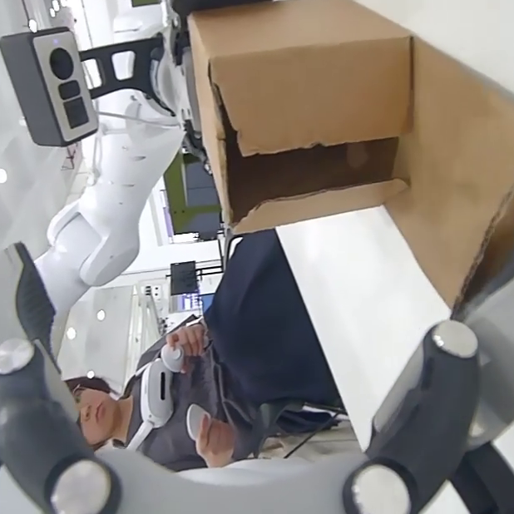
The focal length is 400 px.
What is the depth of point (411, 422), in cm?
6.4
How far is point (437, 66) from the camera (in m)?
0.127
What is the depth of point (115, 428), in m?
1.047
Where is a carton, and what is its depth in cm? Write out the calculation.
Pixel: (324, 109)
Opposite edges: (307, 218), (407, 31)
Span in the image = √((407 - 307)² + (218 - 31)²) = 212 px
Real span ≈ 8.0 cm
Depth = focal length × real span / span in the image = 400 × 8.0 / 212 = 15.1 cm
